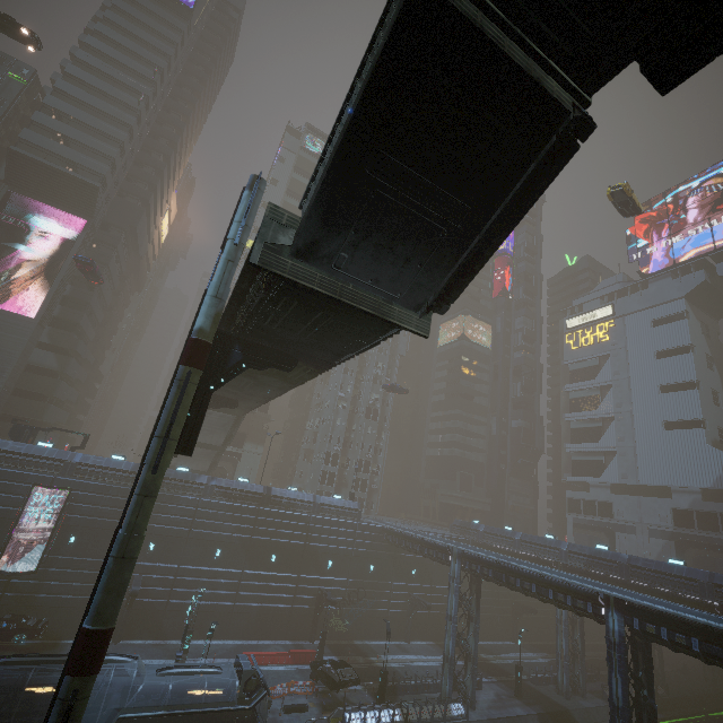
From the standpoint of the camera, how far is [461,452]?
73.2 metres

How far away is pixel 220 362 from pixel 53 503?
29.1m

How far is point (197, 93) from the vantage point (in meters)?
62.4

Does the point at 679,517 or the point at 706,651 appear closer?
the point at 706,651

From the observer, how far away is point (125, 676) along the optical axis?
26.1 meters

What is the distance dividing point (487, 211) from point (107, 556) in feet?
49.6

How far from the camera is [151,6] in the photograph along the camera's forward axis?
5484 cm

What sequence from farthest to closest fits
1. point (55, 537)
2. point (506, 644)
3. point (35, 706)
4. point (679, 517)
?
point (679, 517) → point (506, 644) → point (55, 537) → point (35, 706)

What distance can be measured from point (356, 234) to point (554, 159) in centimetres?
505

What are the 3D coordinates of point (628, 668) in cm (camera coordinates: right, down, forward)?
(1527, 1753, 2066)

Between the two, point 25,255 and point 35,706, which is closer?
point 35,706

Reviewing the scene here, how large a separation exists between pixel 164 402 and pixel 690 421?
70102 mm

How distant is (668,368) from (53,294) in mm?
88613

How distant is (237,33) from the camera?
74.9 meters

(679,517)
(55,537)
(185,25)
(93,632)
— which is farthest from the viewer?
(185,25)

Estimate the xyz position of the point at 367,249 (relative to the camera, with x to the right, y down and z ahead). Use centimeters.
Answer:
(16, -295, 948)

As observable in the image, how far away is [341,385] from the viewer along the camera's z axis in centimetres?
6222

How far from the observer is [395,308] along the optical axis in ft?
35.1

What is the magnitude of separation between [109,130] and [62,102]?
5464 mm

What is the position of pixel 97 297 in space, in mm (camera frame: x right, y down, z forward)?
(-37009, -8955, 50719)

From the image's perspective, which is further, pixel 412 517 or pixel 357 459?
pixel 412 517

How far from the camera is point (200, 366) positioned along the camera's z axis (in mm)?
13062

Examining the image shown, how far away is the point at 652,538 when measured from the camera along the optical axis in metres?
53.5
